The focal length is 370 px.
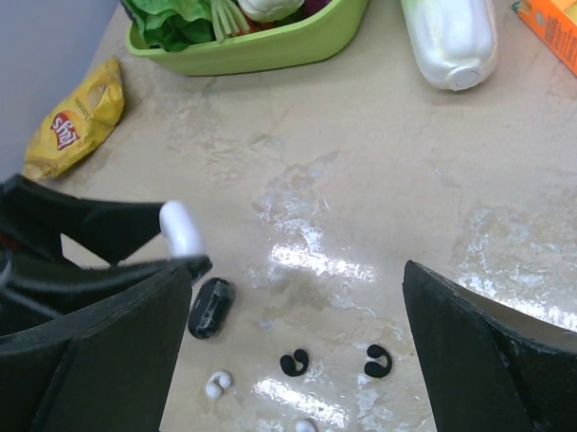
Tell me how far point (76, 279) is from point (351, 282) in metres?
0.230

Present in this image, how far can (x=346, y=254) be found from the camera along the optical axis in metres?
0.363

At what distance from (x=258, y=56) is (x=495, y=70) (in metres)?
0.263

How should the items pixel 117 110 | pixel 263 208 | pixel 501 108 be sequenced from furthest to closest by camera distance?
pixel 117 110, pixel 263 208, pixel 501 108

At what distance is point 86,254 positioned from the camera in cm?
54.4

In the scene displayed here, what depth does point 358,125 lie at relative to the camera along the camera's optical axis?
1.333 feet

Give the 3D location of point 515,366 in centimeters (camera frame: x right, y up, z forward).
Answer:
(4.4, -2.9, 6.9)

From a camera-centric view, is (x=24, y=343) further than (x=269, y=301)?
No

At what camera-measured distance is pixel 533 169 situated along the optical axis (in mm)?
311

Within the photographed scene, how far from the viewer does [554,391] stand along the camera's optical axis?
58mm

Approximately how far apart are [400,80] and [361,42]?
80 millimetres

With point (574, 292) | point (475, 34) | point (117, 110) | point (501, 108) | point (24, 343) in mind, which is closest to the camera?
point (24, 343)

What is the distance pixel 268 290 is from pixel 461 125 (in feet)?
0.825

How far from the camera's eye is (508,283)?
0.291 meters

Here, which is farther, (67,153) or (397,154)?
(67,153)

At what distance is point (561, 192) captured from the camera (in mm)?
295

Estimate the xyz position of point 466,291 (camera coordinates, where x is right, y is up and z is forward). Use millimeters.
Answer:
(53, -22, 108)

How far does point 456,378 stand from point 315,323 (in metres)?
0.264

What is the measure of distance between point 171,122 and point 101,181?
0.149 meters

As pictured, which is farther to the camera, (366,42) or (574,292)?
(366,42)

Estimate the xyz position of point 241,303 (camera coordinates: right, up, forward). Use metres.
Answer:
(-0.050, -0.094, 0.398)

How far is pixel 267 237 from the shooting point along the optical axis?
0.412m

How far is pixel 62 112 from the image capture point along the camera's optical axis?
66.3 centimetres
